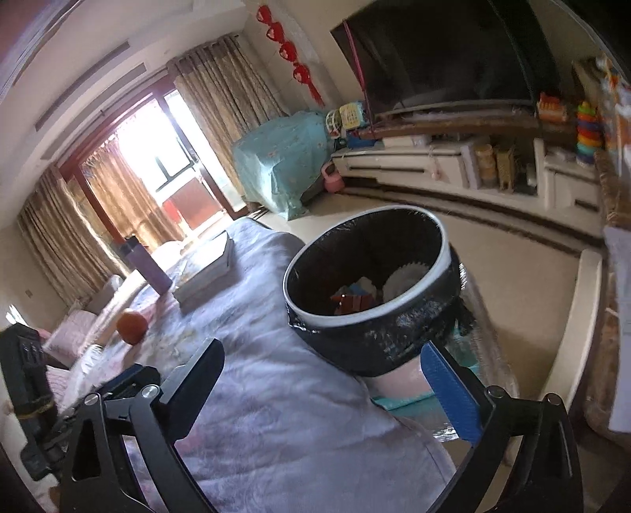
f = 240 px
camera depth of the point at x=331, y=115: 1.52 meters
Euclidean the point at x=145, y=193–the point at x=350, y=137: 2.65 meters
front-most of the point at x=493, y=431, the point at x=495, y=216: the point at x=493, y=431
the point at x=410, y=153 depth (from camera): 1.09 meters
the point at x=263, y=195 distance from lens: 1.99 meters
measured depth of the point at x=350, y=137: 1.49 meters
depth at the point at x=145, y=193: 2.44 meters
